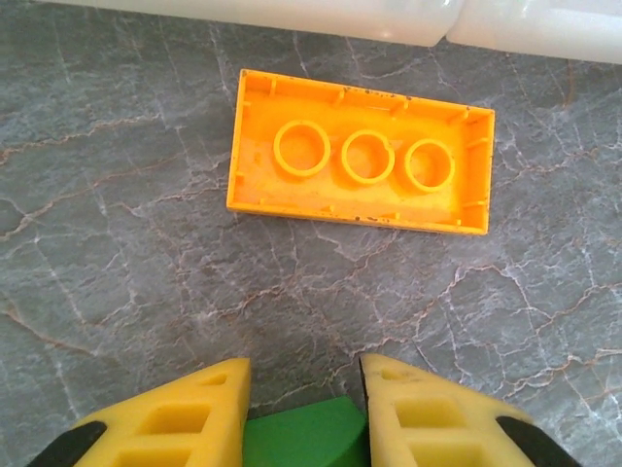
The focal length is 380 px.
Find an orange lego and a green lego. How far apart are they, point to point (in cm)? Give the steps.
Orange lego: at (327, 151), depth ≈ 8.9 cm
Green lego: at (323, 433), depth ≈ 7.7 cm
Offset in the image plane ≈ 6.0 cm
Depth offset = 8.9 - 7.7 = 1.2 cm
Straight-line distance = √(offset in the image plane² + depth offset²) = √(6.0² + 1.2²) = 6.1 cm
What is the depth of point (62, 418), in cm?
9.0
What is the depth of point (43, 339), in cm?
9.0
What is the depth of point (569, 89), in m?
0.116
